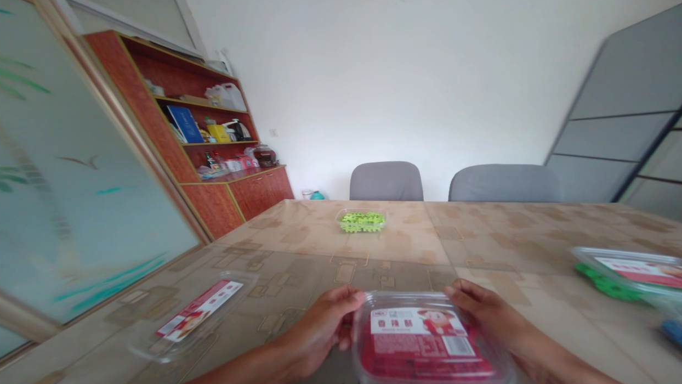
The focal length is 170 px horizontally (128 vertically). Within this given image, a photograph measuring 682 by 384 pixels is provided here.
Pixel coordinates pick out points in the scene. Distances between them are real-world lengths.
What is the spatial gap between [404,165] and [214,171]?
1.53 meters

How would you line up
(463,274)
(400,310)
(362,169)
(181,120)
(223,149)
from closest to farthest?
(400,310) < (463,274) < (362,169) < (181,120) < (223,149)

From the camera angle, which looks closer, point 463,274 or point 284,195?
point 463,274

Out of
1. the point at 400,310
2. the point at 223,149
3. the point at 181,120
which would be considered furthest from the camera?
the point at 223,149

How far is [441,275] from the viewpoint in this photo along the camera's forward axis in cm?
33.2

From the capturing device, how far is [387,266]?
37.5 cm

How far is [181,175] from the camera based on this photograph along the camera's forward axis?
1.36m

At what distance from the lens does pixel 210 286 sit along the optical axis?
378 mm

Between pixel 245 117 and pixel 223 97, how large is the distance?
0.753 feet

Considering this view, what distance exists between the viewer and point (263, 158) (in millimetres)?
1839

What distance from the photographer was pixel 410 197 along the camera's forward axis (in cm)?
96.3

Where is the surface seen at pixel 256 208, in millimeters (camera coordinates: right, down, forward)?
(-735, 190, 1590)

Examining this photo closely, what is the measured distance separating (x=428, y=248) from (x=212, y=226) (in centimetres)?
174.0

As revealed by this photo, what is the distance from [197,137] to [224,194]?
1.916 ft

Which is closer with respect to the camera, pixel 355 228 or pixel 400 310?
pixel 400 310

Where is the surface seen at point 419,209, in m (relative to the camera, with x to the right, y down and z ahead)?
(0.294, 0.088, 0.622)

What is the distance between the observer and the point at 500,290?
28.6 cm

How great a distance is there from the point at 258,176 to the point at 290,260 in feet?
4.52

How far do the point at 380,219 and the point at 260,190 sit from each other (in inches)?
55.08

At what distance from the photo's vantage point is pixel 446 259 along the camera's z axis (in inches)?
14.56

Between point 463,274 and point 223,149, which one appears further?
point 223,149

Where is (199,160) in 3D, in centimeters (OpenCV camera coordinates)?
(-113.8, -34.3, 151.3)

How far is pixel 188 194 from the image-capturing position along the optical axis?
1.46 m
